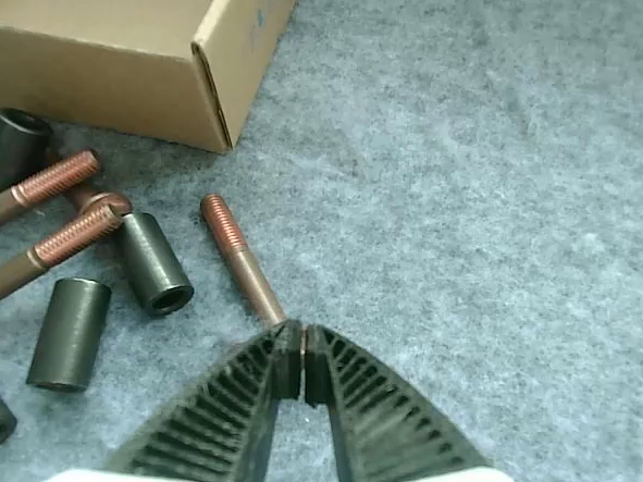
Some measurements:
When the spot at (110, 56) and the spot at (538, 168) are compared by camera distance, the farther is the spot at (538, 168).
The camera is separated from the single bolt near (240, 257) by 17.6 centimeters.
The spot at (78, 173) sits 18.0 centimeters from the camera.
